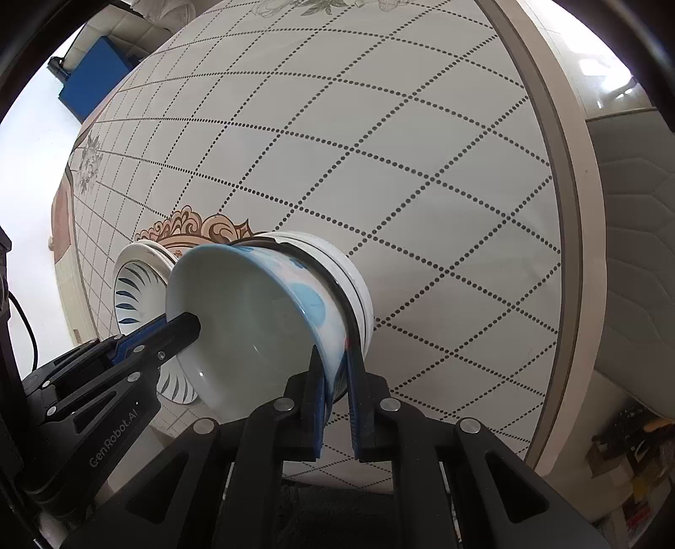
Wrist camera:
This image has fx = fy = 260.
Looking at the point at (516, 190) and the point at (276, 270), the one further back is the point at (516, 190).
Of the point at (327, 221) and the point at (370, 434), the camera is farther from the point at (327, 221).
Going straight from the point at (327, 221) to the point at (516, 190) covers 0.149 metres.
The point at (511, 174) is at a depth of 0.145 metres.
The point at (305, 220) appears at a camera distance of 0.201 metres.
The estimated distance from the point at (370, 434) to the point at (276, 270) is 0.063 metres.
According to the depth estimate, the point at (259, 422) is 0.066 metres from the camera.
